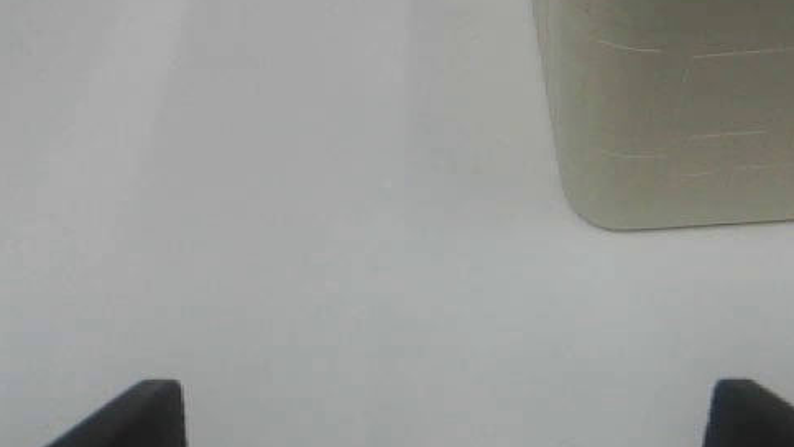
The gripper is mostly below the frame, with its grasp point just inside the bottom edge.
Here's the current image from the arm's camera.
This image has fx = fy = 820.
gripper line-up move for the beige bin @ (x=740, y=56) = right: 0.122m, then up: 0.018m
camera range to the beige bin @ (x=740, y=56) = 0.328m
